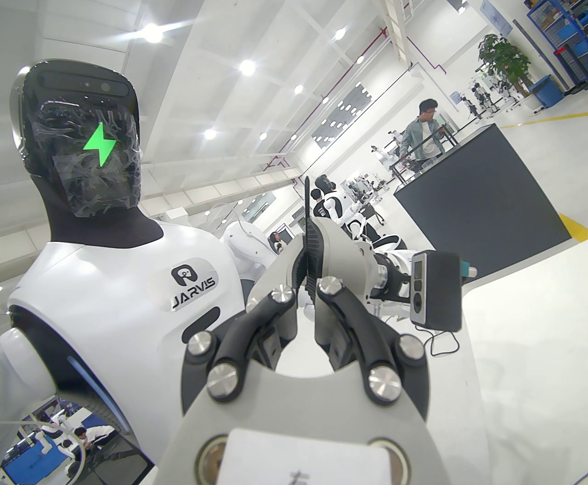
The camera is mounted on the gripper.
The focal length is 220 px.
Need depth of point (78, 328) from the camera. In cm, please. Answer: approximately 22.5 centimetres
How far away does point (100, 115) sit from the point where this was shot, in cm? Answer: approximately 29.4 centimetres
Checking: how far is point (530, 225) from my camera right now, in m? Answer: approximately 1.278 metres
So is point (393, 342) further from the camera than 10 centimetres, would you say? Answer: no
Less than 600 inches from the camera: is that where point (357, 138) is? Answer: yes
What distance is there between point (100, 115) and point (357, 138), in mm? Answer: approximately 6966 millimetres
